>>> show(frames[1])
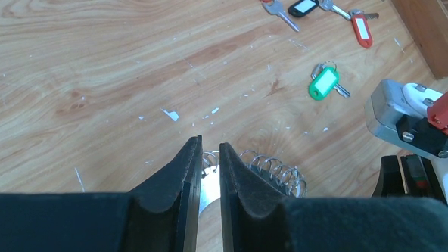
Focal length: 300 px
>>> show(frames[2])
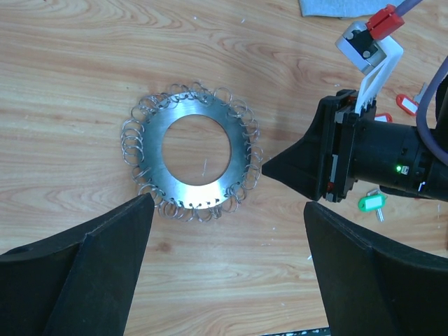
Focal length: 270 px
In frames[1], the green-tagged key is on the right.
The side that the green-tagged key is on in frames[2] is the right.
